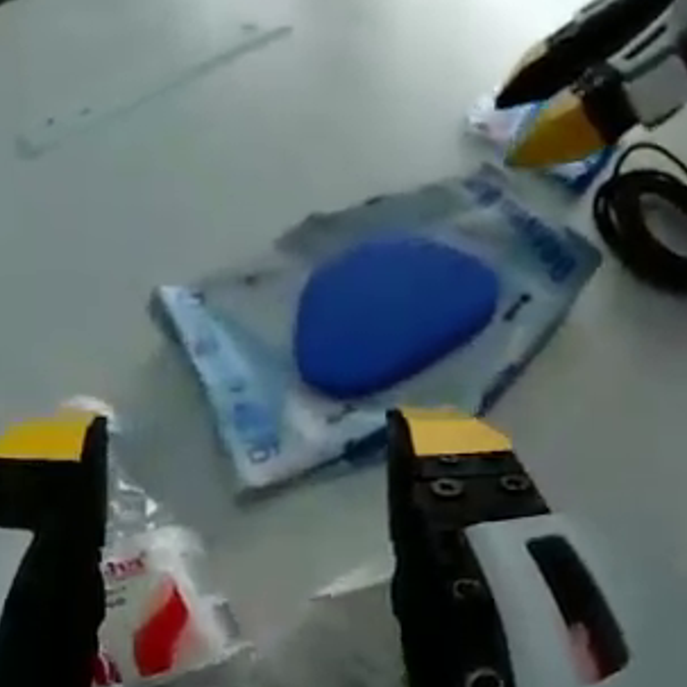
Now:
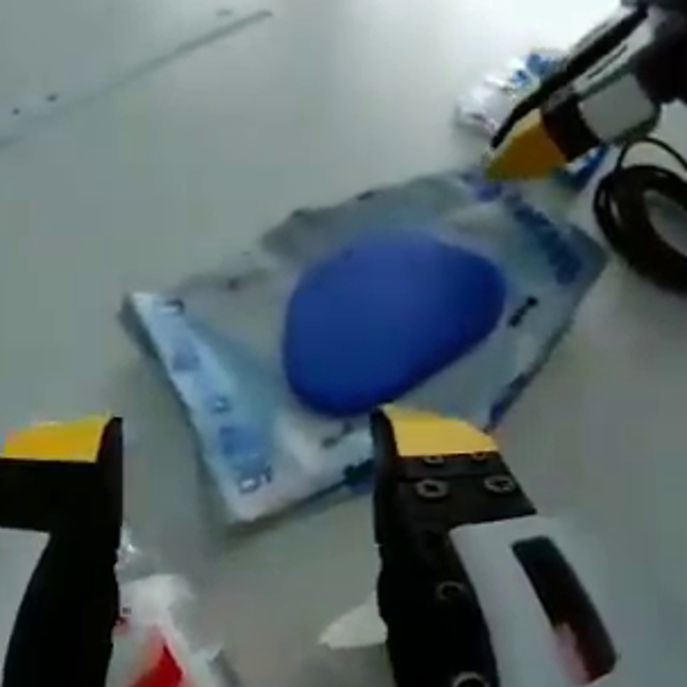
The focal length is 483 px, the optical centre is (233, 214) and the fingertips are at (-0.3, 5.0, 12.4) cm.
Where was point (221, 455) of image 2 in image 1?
[235, 430]
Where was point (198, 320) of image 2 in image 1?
[218, 311]
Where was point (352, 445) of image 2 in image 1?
[354, 423]
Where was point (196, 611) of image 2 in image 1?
[204, 564]
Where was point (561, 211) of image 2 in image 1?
[558, 216]
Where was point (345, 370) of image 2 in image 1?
[350, 357]
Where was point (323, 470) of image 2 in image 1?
[325, 444]
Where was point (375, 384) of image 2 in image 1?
[376, 370]
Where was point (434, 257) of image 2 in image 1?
[436, 257]
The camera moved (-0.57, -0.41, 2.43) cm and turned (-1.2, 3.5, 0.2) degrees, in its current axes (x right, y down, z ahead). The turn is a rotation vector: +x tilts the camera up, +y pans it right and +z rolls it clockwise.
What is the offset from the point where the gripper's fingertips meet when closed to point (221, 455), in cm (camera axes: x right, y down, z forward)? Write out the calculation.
In image 1: (235, 430)
Lens distortion: too large to triangulate
Depth ~ 16.0 cm
Right of the camera ~ -0.4 cm
Down from the camera ~ 8.8 cm
From the fingertips = (right, down, depth) - fingertips = (-0.4, 8.8, 16.0) - (-0.3, 5.0, 12.4) = (-0.1, 3.8, 3.6) cm
Between the fingers? no
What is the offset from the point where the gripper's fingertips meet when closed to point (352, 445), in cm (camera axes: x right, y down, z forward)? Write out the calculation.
In image 1: (354, 423)
Lens distortion: too large to triangulate
Depth ~ 16.4 cm
Right of the camera ~ 4.5 cm
Down from the camera ~ 8.7 cm
From the fingertips = (right, down, depth) - fingertips = (4.5, 8.7, 16.4) - (-0.3, 5.0, 12.4) = (4.8, 3.7, 4.0) cm
Between the fingers? no
